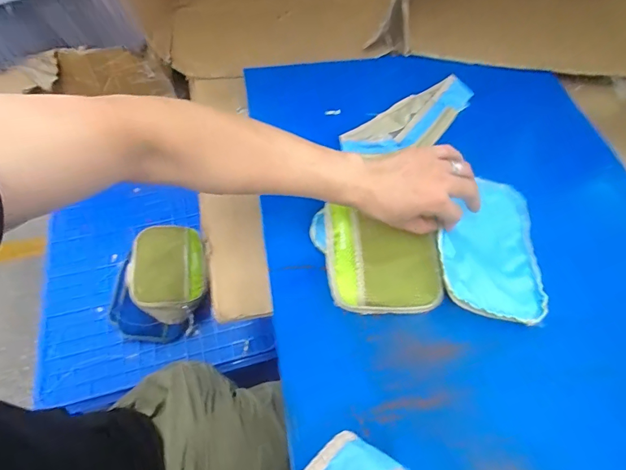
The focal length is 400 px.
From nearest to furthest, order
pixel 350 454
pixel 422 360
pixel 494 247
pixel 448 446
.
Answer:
1. pixel 350 454
2. pixel 448 446
3. pixel 422 360
4. pixel 494 247

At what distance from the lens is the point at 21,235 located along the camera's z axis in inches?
49.57

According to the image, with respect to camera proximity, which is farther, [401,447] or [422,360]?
[422,360]

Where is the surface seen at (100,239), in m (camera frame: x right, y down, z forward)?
(-0.485, 0.010, 0.906)

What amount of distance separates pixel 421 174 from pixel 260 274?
9.35 inches

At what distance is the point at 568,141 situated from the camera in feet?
2.115

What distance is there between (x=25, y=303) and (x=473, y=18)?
1.507 metres

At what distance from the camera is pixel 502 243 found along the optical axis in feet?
1.697

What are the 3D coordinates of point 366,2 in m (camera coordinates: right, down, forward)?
(0.115, -0.499, 0.853)

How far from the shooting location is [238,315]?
504 millimetres

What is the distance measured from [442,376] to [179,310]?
52.5cm

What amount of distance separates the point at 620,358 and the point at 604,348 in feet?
0.063

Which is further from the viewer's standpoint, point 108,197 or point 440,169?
point 108,197

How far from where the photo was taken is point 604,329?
0.541 m

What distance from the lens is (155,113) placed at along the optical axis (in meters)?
0.318

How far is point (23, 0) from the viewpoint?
705 mm

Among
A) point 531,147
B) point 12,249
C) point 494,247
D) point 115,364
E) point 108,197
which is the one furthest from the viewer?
point 12,249

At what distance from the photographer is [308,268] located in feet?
1.663

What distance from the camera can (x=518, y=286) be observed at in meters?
0.480

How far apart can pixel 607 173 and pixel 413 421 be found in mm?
493

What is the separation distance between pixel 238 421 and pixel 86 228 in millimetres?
677

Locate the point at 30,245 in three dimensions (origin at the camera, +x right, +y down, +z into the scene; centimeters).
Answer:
(-90.9, 3.4, 127.6)
